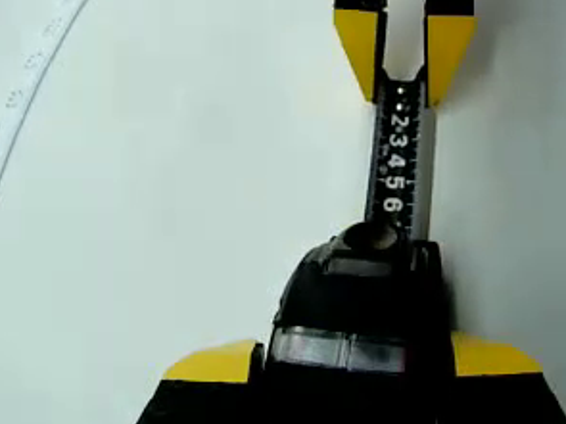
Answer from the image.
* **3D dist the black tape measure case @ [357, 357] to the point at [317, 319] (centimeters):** 1.4
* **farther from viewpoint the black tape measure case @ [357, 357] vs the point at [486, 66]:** point at [486, 66]
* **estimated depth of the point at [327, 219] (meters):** 0.190
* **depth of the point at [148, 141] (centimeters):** 24.6
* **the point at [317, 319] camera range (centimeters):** 9.8
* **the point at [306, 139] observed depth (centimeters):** 20.7
